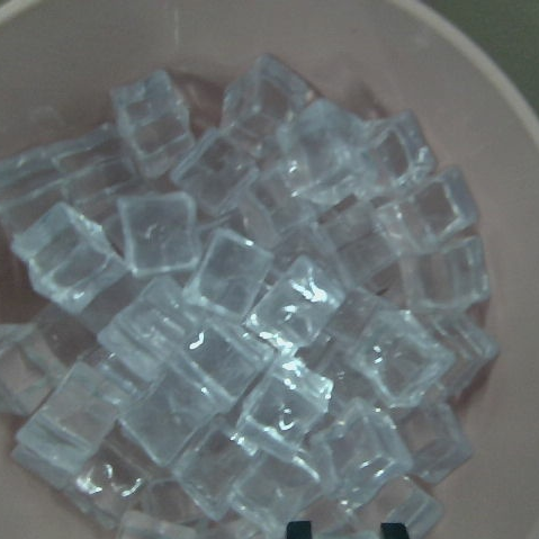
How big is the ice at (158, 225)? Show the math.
Physical size ≈ 2.5 cm
Edge pixels: (154, 195), (165, 273)
Size in the image = √((165 − 154)² + (273 − 195)²) = 79 px
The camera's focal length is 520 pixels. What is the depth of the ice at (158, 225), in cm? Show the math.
Distance = focal length × physical size ÷ size in the image = 520 × 2.5 ÷ 79 = 16.5 cm
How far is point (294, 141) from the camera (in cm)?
16.4
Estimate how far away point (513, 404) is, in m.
0.164
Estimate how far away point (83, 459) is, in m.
0.165
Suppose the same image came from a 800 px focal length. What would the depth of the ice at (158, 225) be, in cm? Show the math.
Distance = focal length × physical size ÷ size in the image = 800 × 2.5 ÷ 79 = 25.3 cm
